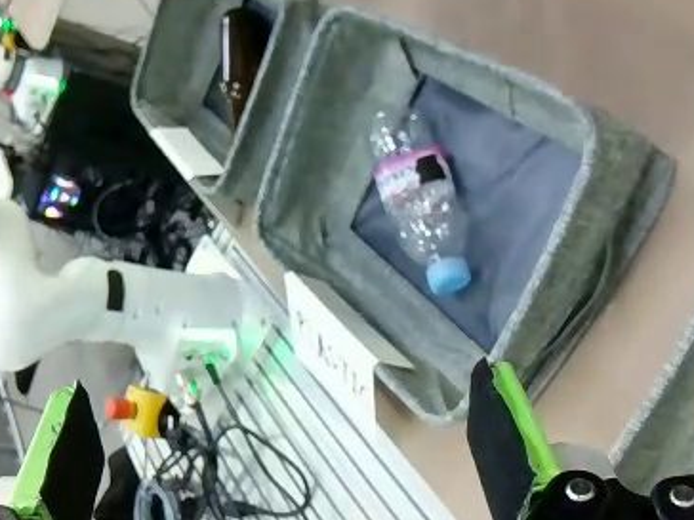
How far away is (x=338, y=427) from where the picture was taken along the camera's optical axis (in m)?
0.818

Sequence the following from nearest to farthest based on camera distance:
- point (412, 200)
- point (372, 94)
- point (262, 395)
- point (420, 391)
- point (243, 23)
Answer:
point (420, 391)
point (412, 200)
point (372, 94)
point (243, 23)
point (262, 395)

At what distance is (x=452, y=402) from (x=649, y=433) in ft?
0.508

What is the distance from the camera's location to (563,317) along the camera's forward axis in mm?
443

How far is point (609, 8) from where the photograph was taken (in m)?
0.485

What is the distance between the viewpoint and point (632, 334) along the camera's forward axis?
442 millimetres

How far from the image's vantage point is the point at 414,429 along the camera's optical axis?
0.557 meters

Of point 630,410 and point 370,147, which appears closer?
point 630,410

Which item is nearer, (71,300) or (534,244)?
(534,244)

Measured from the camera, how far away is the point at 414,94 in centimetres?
60.4

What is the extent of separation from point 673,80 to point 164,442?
0.898 m

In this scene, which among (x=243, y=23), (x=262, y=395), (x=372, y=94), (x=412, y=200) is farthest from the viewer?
(x=262, y=395)

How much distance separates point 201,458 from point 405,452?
51.6cm

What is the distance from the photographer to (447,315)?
0.554 metres

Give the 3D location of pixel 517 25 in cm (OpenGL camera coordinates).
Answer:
(14.6, 19.3, -54.8)

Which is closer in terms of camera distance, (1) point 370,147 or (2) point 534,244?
(2) point 534,244

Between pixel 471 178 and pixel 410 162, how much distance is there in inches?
2.05

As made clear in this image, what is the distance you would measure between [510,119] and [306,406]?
473mm

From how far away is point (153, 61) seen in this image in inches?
32.98

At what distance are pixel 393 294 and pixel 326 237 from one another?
9.8 cm

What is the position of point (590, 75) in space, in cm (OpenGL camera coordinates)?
(18.6, 13.6, -49.3)

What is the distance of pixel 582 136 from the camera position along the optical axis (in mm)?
460

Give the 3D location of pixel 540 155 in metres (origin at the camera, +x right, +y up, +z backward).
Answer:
(0.147, 0.077, -0.508)
